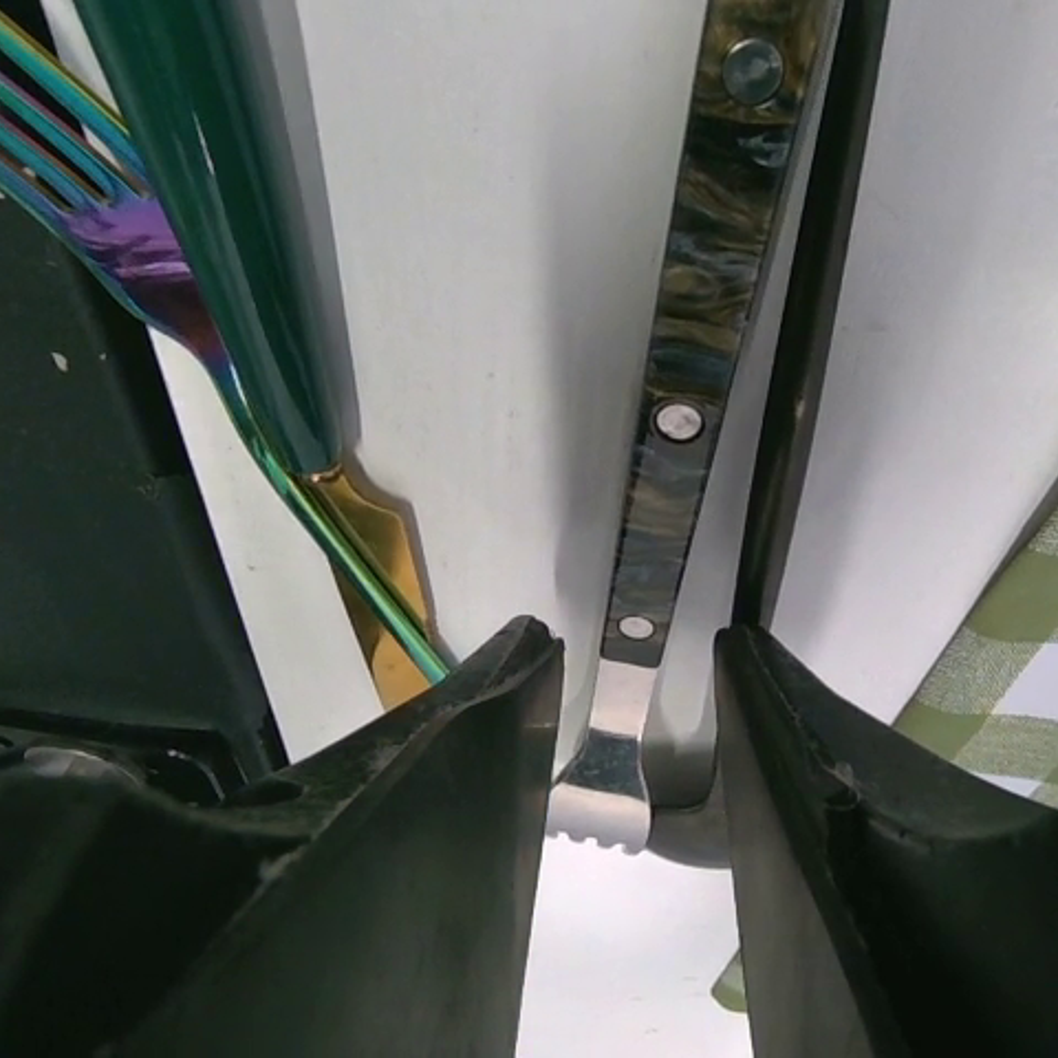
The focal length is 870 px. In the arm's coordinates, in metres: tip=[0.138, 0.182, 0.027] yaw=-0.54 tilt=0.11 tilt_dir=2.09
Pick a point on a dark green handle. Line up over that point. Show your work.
Dark green handle: at (175, 56)
Going straight down, the gripper lands at: (640, 601)
Offset right in the picture ≈ -0.048 m
Offset up in the picture ≈ 0.089 m
Picture right, in the arm's axes = (cos(yaw), sin(yaw)) = (cos(-0.54), sin(-0.54)) = (0.858, -0.514)
Picture up, in the arm's axes = (-sin(yaw), cos(yaw)) = (0.514, 0.858)
Move = offset right × picture right + offset up × picture up = -0.048 × (0.858, -0.514) + 0.089 × (0.514, 0.858) = (0.005, 0.101) m
Goal = tip + move = (0.138, 0.182) + (0.005, 0.101) = (0.143, 0.283) m
Length of the move = √(0.005² + 0.101²) = 0.101 m
Lined up already (within 0.02 m)? 0.101 ≥ 0.02, so no
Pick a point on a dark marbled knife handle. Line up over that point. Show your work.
Dark marbled knife handle: at (768, 49)
Going straight down, the gripper lands at: (640, 601)
Offset right in the picture ≈ 0.014 m
Offset up in the picture ≈ 0.090 m
Picture right, in the arm's axes = (cos(yaw), sin(yaw)) = (cos(-0.54), sin(-0.54)) = (0.858, -0.514)
Picture up, in the arm's axes = (-sin(yaw), cos(yaw)) = (0.514, 0.858)
Move = offset right × picture right + offset up × picture up = 0.014 × (0.858, -0.514) + 0.090 × (0.514, 0.858) = (0.058, 0.070) m
Goal = tip + move = (0.138, 0.182) + (0.058, 0.070) = (0.196, 0.252) m
Length of the move = √(0.058² + 0.070²) = 0.091 m
Lined up already (within 0.02 m)? 0.091 ≥ 0.02, so no
